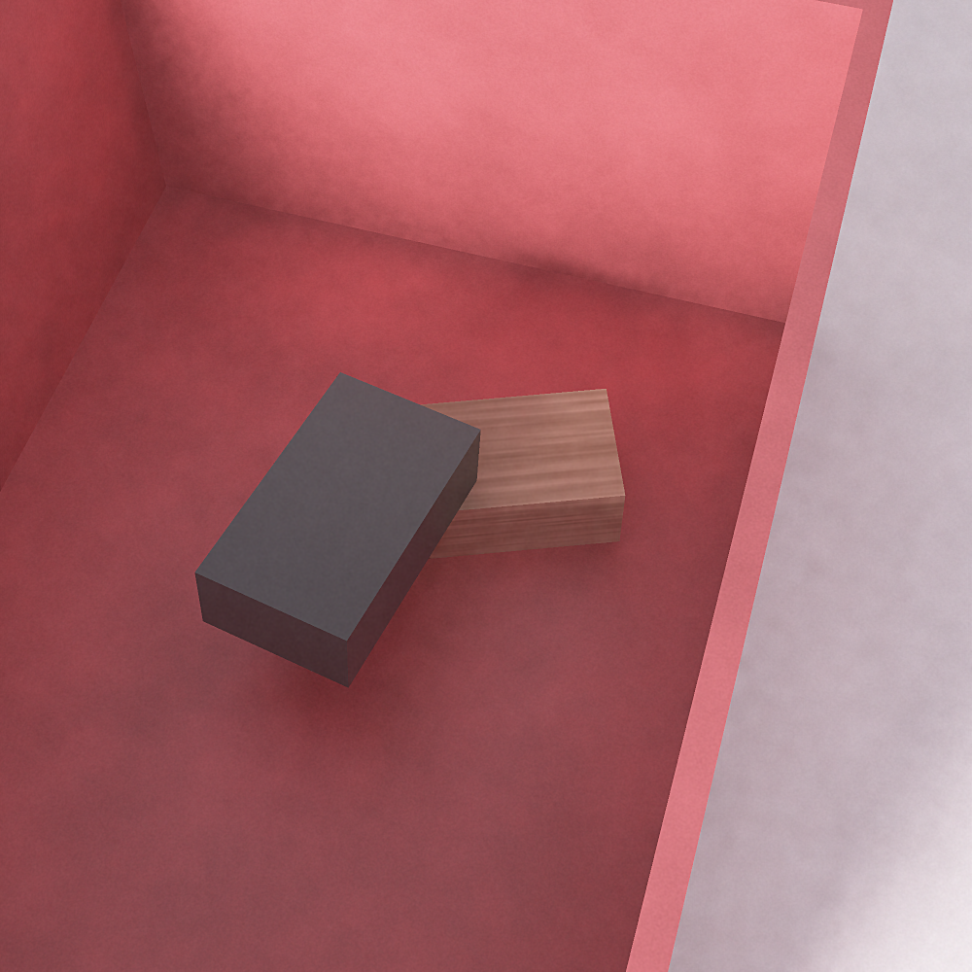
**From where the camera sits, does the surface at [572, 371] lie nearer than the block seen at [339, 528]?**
No

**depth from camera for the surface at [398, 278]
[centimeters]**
About 69.2 centimetres from the camera.

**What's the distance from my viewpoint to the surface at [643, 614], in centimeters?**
The surface at [643, 614] sits about 60.2 centimetres away.

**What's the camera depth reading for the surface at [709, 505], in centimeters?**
Somewhere near 62.8 centimetres.

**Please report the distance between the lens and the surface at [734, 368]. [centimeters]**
Roughly 66.4 centimetres.

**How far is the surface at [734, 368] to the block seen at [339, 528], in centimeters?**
I'd say 20.4 centimetres.

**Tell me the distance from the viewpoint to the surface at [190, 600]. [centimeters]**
It's about 60.7 centimetres away.

